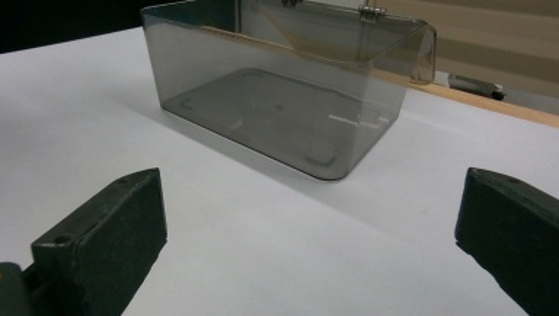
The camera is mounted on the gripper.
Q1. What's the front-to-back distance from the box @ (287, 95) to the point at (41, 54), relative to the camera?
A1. approximately 235mm

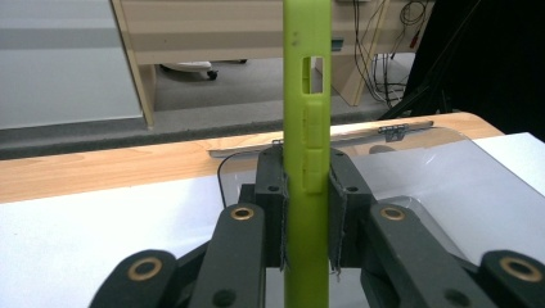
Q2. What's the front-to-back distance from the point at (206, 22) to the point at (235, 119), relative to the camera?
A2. approximately 331mm

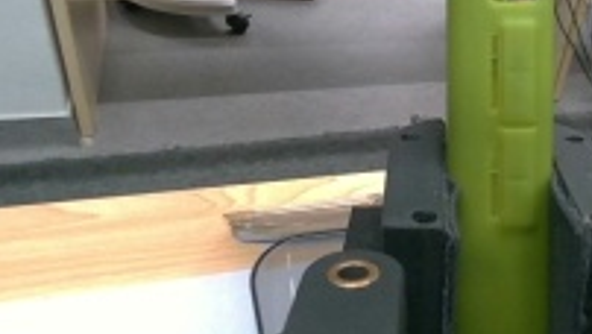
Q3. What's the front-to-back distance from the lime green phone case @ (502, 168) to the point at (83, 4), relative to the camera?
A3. approximately 1466mm

